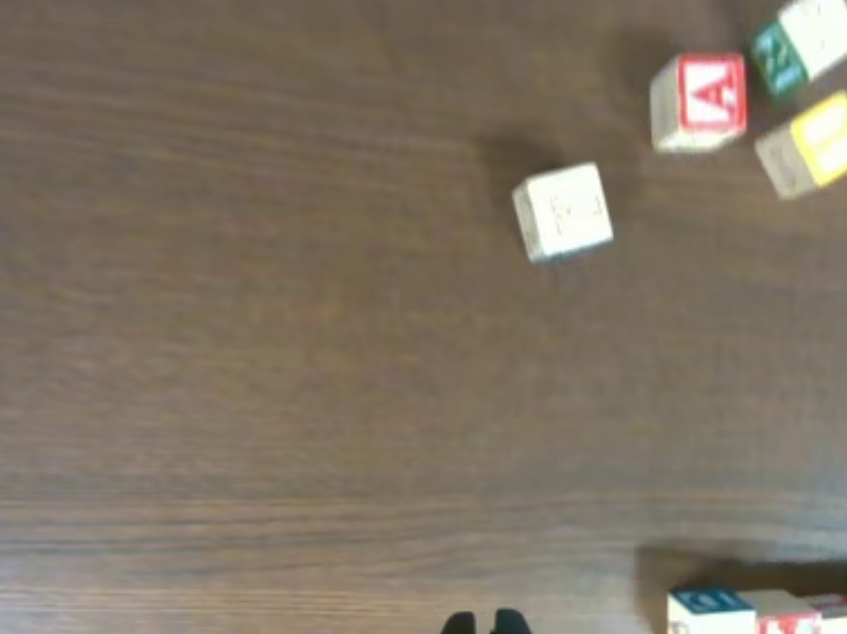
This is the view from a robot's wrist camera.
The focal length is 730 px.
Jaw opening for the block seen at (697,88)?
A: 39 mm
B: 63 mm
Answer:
A
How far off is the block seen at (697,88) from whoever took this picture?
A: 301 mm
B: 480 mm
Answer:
A
